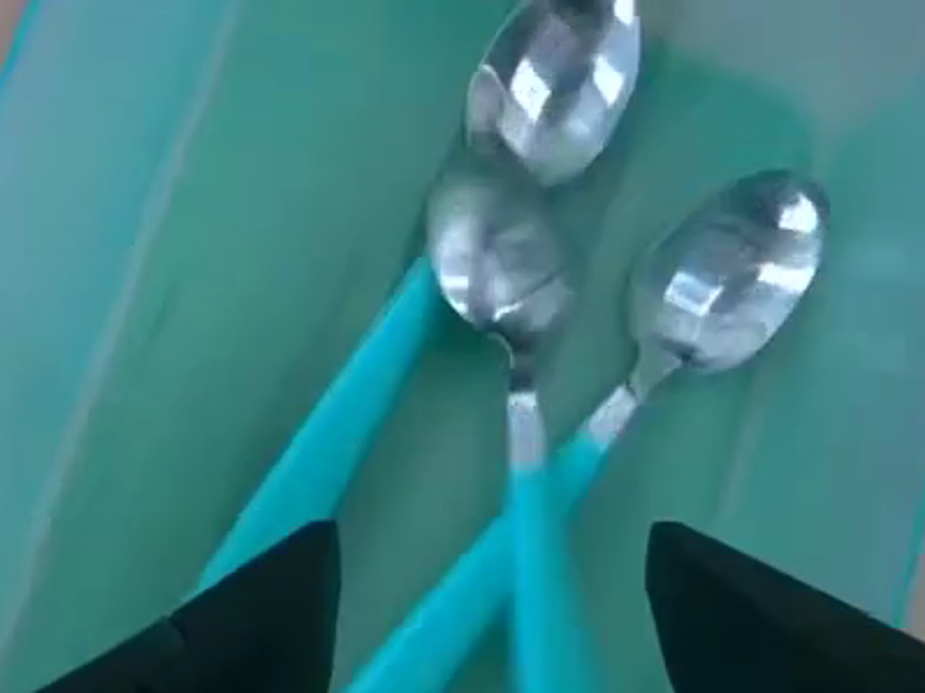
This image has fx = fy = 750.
If the right side of the image is trimmed away right up to the gripper, is the teal handle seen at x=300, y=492 removed?
No.
If the picture stays fixed, which way must the frame move to put the teal handle in the centre, left or right?
Left.
